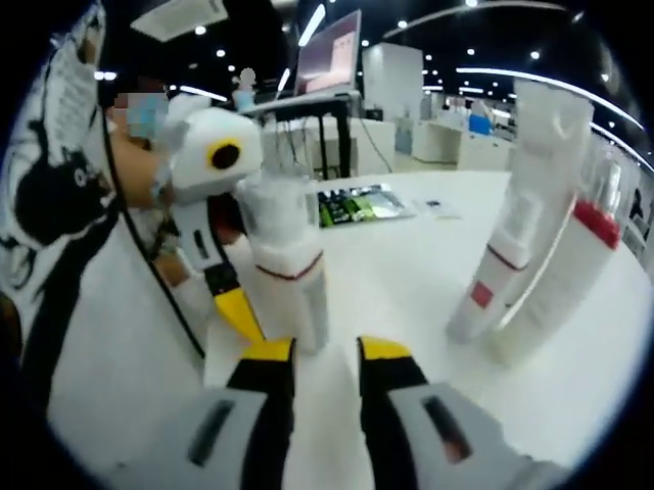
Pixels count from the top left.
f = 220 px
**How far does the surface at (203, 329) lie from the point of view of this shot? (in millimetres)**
Around 163 millimetres.

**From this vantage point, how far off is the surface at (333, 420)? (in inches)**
It's about 4.1 inches away.

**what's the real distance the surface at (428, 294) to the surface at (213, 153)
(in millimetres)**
Roughly 216 millimetres in a straight line.

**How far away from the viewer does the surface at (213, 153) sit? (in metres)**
0.124 metres, roughly.

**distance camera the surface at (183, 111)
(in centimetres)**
It's roughly 11.1 centimetres from the lens.

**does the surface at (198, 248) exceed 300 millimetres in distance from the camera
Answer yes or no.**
no

